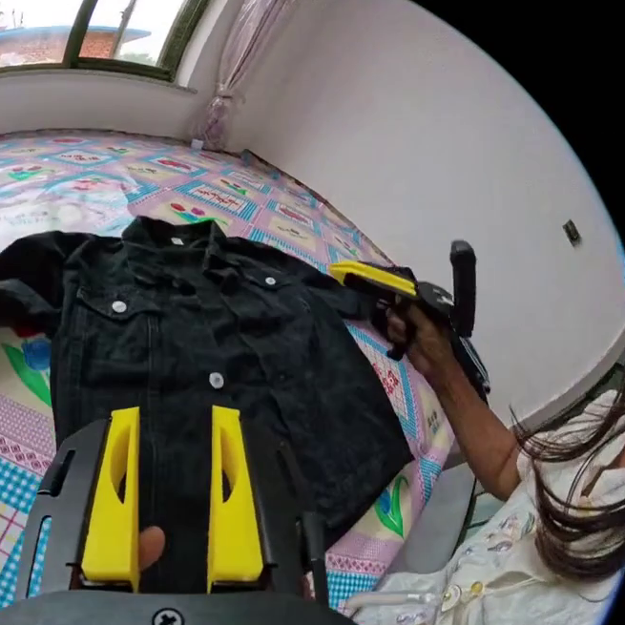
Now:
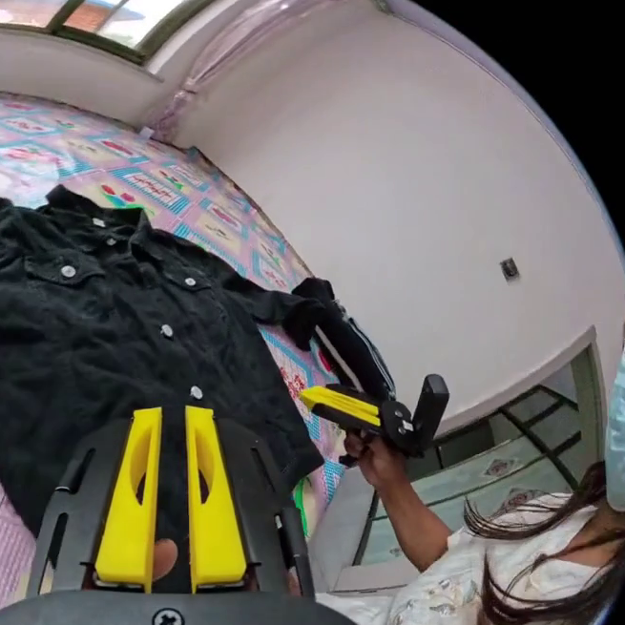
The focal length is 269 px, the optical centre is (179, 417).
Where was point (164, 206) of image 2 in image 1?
[234, 214]
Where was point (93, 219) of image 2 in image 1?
[170, 239]
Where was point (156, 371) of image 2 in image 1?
[242, 370]
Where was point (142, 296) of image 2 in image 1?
[227, 300]
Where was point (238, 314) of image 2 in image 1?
[321, 309]
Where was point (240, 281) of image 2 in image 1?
[322, 277]
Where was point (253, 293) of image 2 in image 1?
[336, 289]
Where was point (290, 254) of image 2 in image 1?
[366, 244]
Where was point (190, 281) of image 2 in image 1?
[270, 281]
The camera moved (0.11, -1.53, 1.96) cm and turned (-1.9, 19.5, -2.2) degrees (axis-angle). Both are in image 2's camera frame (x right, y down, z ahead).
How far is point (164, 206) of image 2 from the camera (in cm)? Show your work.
In image 1: (234, 214)
Lens distortion: too large to triangulate
Estimated depth ≈ 64.0 cm
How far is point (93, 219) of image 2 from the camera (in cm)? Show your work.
In image 1: (170, 239)
Lens distortion: too large to triangulate
Estimated depth ≈ 38.5 cm
